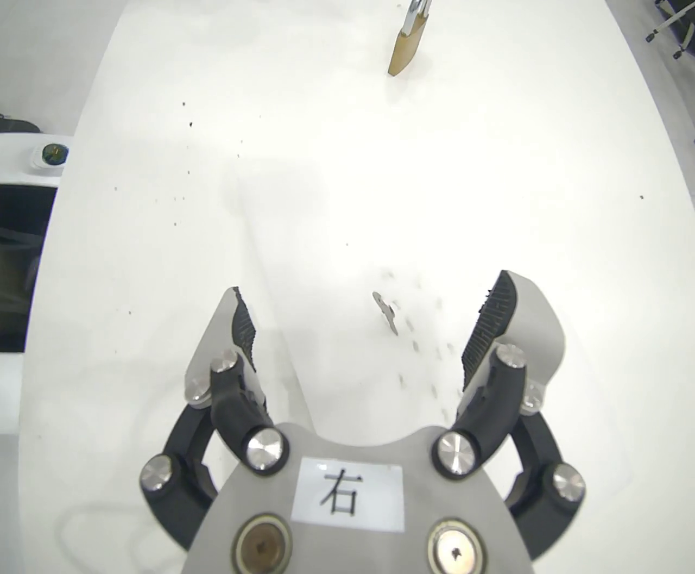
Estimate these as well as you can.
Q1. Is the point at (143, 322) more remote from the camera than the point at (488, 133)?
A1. nope

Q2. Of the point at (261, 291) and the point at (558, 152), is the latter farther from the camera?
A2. yep

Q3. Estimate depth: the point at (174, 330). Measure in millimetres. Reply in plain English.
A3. Depth: 153 mm.

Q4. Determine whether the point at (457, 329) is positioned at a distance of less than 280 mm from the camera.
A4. yep

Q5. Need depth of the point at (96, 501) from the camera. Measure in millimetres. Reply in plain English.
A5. Approximately 129 mm.

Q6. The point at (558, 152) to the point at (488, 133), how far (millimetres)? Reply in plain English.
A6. Close to 69 mm.

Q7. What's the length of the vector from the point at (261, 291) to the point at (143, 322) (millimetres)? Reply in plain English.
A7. Somewhere around 76 mm.

